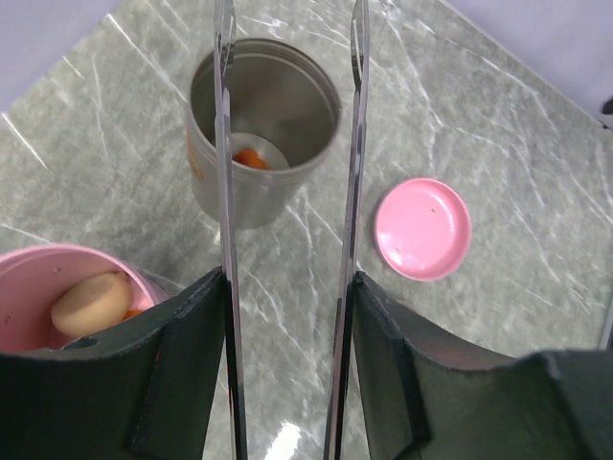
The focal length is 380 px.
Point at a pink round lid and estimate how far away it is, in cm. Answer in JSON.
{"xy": [422, 222], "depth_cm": 43.3}
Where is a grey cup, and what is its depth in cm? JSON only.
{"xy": [283, 100], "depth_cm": 30.5}
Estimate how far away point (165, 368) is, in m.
0.08
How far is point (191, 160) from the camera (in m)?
0.29
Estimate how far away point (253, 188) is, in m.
0.26
